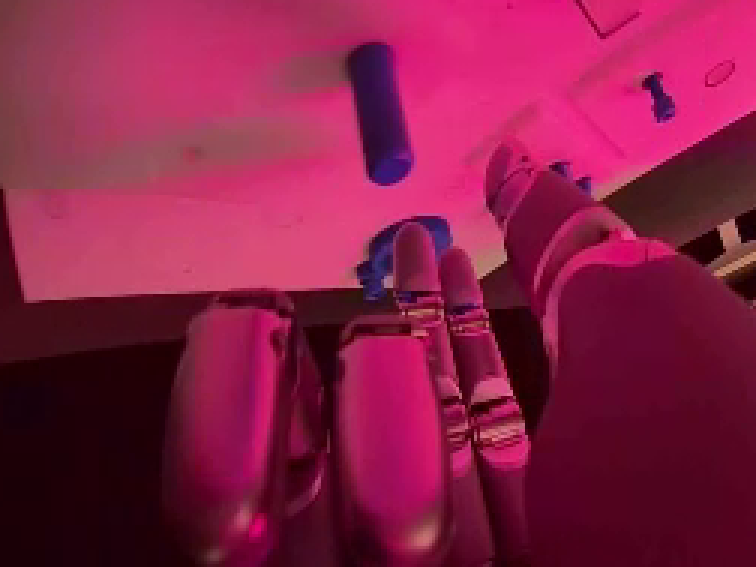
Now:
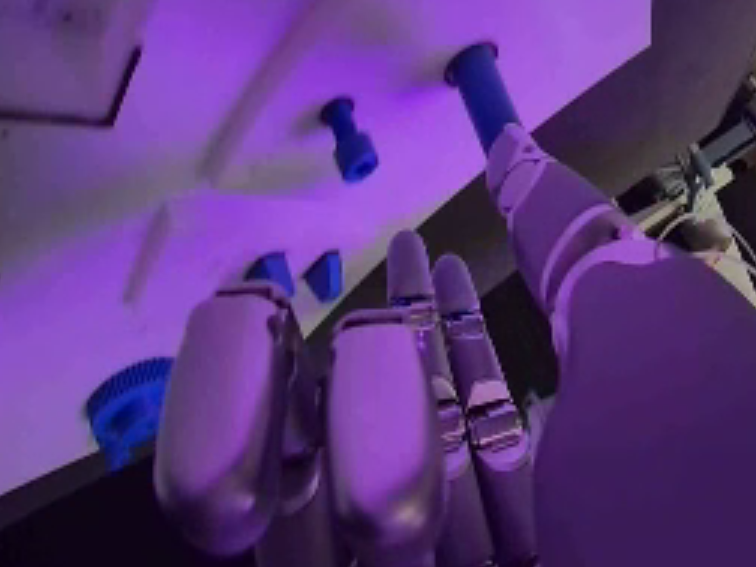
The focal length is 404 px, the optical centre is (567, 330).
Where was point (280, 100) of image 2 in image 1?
[626, 62]
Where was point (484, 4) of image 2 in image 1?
[734, 39]
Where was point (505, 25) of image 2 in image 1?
[738, 54]
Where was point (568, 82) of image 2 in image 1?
[755, 98]
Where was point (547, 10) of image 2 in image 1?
out of view
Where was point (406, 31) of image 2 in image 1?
[696, 45]
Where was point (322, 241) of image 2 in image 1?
[582, 169]
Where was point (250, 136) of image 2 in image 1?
[600, 77]
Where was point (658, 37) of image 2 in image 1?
out of view
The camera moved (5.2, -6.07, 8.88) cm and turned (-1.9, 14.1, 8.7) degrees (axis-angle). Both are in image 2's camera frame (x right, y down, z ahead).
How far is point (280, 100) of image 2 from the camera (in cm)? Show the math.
Match in image 1: (626, 62)
Lens distortion: too large to triangulate
Estimated depth: about 9.5 cm
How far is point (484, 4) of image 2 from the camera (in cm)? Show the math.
Match in image 1: (734, 39)
Lens distortion: too large to triangulate
Estimated depth: about 11.9 cm
